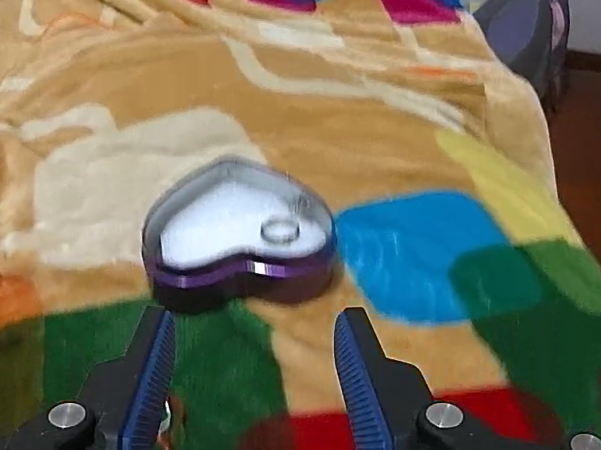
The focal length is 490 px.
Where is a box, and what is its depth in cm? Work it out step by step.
Location: (241, 236)
Opposite edges: (141, 242), (334, 222)
Apparent size = √((334 - 141)² + (242 - 222)²) = 194 px
Actual size ≈ 9.9 cm
Depth = focal length · actual size / apparent size = 490 · 9.9 / 194 = 25.0 cm
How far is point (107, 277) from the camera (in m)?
0.270
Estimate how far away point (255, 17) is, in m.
0.680
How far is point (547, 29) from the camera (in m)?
1.127
